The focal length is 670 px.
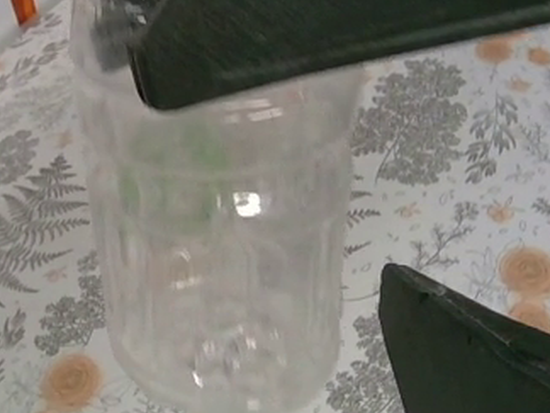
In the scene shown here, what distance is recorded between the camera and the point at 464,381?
0.11 m

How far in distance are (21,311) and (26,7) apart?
0.43 metres

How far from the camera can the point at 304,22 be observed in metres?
0.11

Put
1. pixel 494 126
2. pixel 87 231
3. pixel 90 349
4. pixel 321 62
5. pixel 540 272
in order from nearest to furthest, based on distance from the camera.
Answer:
pixel 321 62 < pixel 90 349 < pixel 540 272 < pixel 87 231 < pixel 494 126

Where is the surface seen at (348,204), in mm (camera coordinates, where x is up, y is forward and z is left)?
(2, 534, -56)

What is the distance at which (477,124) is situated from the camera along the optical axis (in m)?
0.58

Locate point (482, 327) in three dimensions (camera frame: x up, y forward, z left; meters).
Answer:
(-0.018, 0.107, -0.031)

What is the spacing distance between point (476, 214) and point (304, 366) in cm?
17.9

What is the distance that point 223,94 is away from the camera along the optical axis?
11.3cm

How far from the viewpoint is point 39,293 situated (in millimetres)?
491

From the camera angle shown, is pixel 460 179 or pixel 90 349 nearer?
pixel 90 349

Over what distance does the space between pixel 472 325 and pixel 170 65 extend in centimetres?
6.3

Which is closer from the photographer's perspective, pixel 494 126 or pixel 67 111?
pixel 494 126

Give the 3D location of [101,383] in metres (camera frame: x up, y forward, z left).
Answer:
(-0.121, 0.445, 0.119)

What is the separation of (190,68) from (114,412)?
1.218 ft

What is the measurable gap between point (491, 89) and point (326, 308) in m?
0.26

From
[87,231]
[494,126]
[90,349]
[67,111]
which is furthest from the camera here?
[67,111]

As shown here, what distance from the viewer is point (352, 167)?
0.56m

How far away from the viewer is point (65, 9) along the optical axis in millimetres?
728

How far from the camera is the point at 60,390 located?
0.44 metres

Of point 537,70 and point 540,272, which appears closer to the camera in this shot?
point 540,272

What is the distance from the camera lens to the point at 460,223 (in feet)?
1.71

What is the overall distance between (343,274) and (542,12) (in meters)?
0.39
